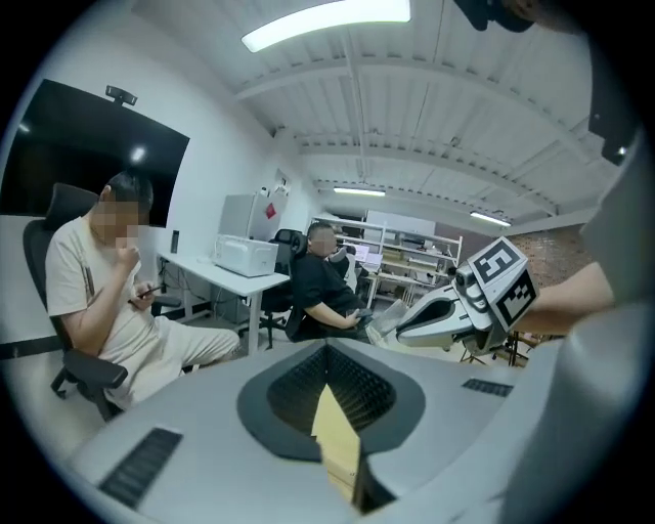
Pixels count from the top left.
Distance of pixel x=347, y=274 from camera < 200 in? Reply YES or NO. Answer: YES
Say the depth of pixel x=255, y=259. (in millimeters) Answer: 1244 mm
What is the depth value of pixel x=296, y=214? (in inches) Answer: 170.8 in
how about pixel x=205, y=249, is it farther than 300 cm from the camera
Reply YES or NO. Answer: NO
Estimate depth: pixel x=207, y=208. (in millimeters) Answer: 1800 mm
